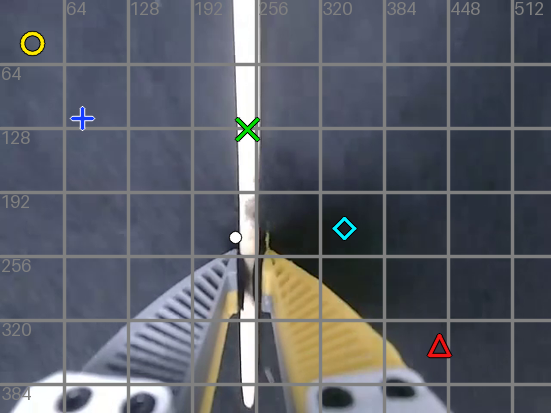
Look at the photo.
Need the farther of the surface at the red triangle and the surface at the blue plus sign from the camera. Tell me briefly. The surface at the red triangle is further.
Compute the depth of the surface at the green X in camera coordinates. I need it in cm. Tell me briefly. Maybe 11.8 centimetres.
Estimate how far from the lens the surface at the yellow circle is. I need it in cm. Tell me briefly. 10.7 centimetres or so.
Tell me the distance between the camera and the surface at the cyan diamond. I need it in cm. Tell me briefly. Close to 13.4 centimetres.
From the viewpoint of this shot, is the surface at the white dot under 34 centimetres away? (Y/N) Y.
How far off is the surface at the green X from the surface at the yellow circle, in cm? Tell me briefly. That's roughly 6.3 centimetres.
